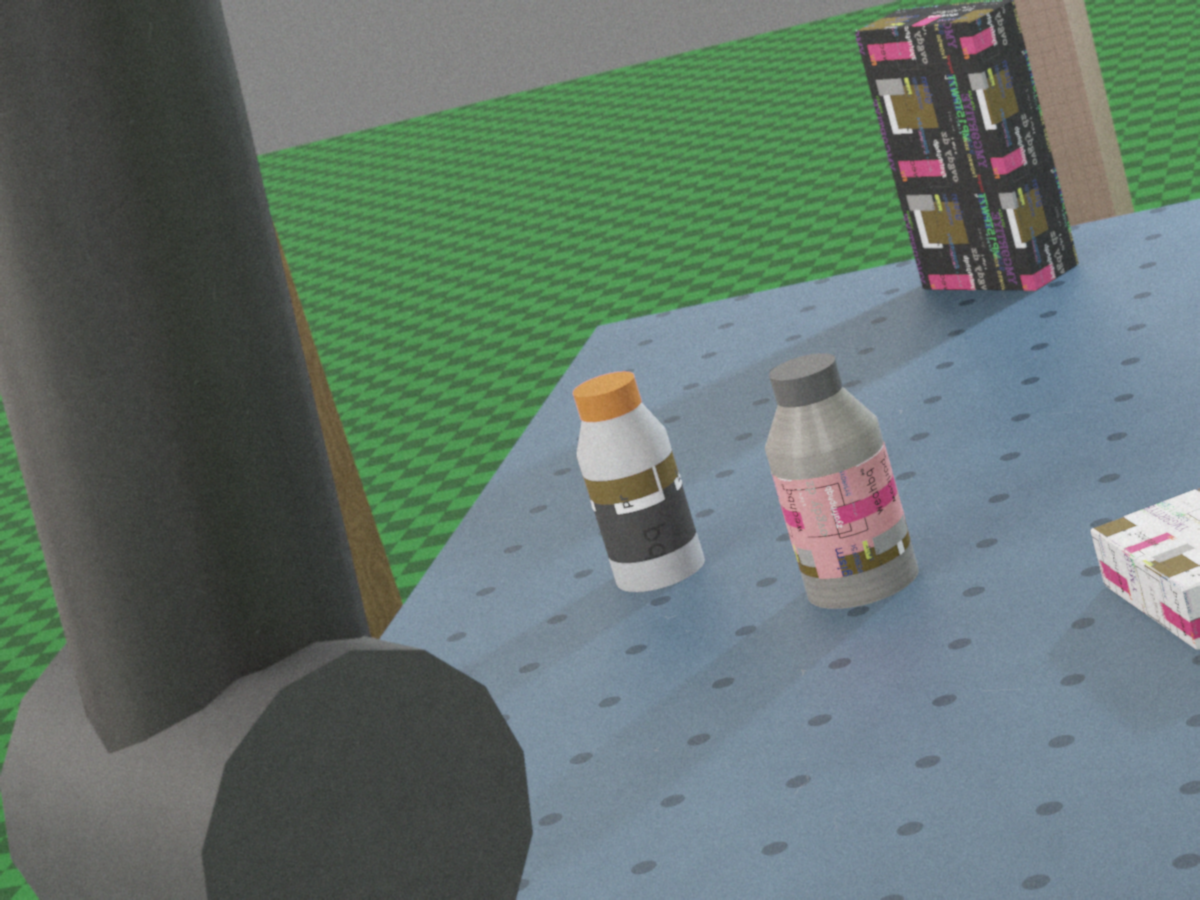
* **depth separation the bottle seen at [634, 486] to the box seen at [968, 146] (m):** 0.27
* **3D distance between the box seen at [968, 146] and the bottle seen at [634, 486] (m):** 0.38
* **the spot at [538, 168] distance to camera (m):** 5.30
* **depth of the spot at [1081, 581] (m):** 1.20
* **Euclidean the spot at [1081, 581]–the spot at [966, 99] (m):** 0.45
